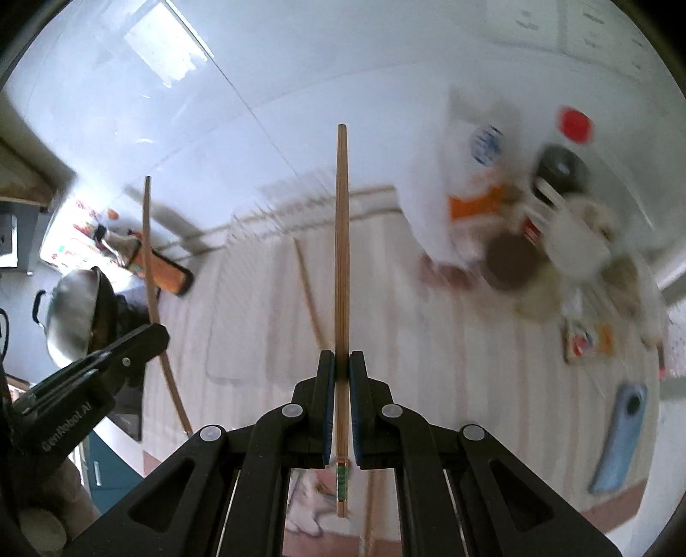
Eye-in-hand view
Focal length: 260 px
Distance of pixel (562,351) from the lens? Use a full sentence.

The camera sees pixel (562,351) at a depth of 23.8 cm.

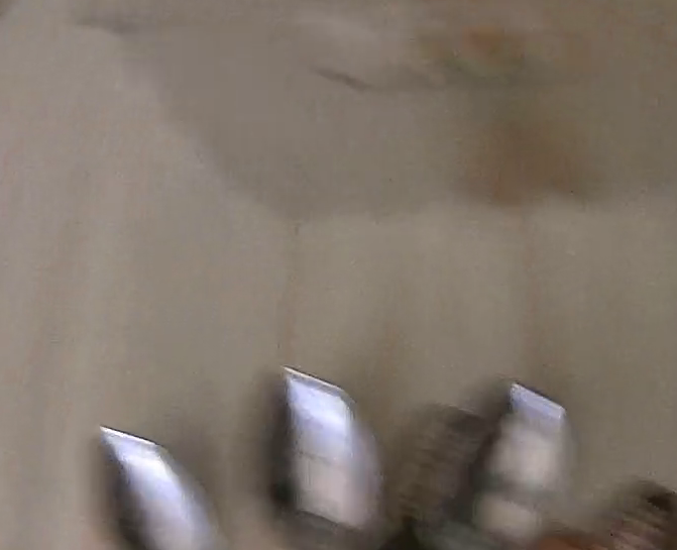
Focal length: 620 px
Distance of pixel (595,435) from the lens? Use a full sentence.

The camera sees pixel (595,435) at a depth of 17.1 cm.

